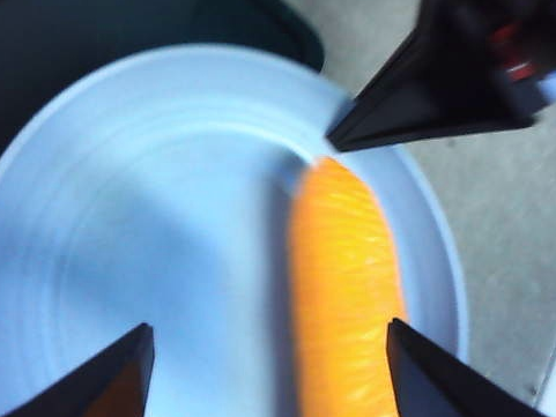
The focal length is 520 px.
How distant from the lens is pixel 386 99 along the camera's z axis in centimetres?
23.0

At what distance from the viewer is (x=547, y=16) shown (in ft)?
0.614

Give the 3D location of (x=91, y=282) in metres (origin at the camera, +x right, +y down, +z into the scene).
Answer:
(-0.080, 0.032, 0.225)

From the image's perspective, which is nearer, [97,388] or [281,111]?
[97,388]

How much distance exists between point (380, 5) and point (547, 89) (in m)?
0.206

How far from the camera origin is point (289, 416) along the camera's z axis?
24.3 cm

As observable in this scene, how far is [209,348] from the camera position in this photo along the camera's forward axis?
0.239 meters

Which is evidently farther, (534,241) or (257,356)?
(534,241)

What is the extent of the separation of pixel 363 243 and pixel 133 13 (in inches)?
7.67

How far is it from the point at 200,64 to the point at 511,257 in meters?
0.245

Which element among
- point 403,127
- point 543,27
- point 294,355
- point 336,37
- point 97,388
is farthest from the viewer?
point 336,37

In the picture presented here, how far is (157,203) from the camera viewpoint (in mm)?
246

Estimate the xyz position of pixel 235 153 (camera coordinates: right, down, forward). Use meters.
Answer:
(-0.021, -0.027, 0.258)

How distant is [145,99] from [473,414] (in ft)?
0.638

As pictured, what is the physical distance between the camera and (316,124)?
0.254 metres

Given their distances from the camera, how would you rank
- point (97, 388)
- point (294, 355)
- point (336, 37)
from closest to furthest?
1. point (97, 388)
2. point (294, 355)
3. point (336, 37)

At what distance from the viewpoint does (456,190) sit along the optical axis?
35.6 cm

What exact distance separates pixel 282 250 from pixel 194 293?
5.0 cm

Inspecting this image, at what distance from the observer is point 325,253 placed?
225 mm

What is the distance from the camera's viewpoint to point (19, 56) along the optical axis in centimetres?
27.7

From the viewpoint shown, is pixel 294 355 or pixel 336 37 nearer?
pixel 294 355

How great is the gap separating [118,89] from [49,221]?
0.206 ft

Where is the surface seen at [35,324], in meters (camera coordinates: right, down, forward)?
(-0.093, 0.045, 0.202)
